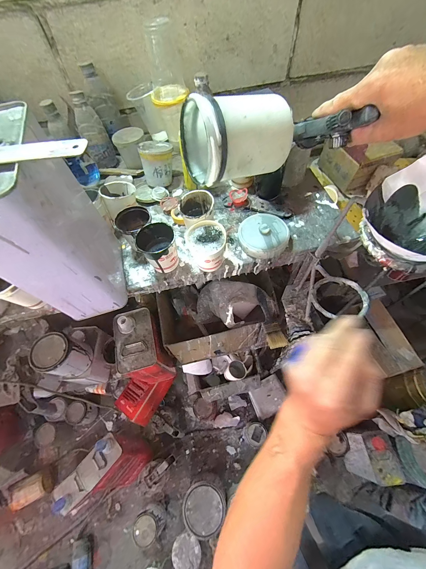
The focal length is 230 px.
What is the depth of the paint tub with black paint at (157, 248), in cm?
44.0
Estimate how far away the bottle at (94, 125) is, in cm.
59.1
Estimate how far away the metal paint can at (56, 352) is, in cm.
67.9
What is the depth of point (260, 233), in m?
0.451
